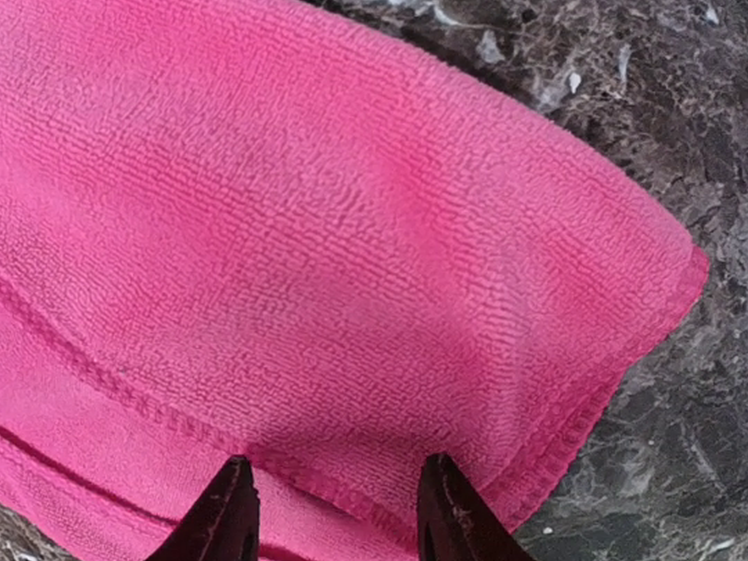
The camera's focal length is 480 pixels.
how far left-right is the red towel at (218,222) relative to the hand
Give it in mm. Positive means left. 23
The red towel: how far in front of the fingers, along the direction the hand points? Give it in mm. 17
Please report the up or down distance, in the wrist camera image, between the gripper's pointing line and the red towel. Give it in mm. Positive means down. -52
